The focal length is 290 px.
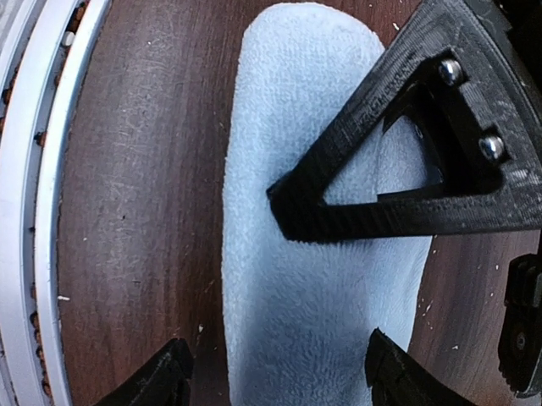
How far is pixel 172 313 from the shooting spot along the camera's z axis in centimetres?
11.7

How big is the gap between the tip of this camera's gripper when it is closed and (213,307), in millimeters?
42

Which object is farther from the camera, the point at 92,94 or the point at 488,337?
the point at 488,337

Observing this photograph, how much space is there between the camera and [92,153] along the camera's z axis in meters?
0.11

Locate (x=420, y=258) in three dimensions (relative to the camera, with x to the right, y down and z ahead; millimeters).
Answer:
(65, 26, 117)

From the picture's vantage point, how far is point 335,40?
7.6 cm

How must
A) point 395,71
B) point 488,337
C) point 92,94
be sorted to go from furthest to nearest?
point 488,337, point 92,94, point 395,71

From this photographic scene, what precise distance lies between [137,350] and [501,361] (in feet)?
0.56

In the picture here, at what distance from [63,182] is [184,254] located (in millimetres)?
66

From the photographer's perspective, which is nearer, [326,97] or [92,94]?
[326,97]

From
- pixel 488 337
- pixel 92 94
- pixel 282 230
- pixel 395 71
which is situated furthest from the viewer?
pixel 488 337

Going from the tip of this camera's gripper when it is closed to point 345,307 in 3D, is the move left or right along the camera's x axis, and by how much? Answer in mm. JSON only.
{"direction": "right", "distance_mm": 20}

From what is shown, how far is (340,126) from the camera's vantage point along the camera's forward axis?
0.239 ft

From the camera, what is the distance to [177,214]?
0.384 feet

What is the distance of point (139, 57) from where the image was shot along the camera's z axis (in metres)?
0.11

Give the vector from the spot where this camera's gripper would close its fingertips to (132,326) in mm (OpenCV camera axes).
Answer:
(-68, 3, 21)

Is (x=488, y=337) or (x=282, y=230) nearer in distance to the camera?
(x=282, y=230)

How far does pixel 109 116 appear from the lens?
0.11 meters

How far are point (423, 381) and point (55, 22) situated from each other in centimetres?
20.9

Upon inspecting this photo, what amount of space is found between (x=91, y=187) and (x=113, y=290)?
47 mm

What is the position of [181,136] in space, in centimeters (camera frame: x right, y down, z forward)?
(-4.0, -2.8, 11.6)

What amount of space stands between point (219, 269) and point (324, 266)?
0.185 feet

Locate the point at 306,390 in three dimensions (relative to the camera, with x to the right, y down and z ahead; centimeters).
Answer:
(1.0, 6.3, 8.1)

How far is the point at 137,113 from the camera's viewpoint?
11.1 centimetres

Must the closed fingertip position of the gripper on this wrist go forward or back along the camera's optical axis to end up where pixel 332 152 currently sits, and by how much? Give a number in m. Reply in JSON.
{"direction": "back", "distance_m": 0.017}

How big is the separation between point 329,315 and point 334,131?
0.178 feet

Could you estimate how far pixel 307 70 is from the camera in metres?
0.08
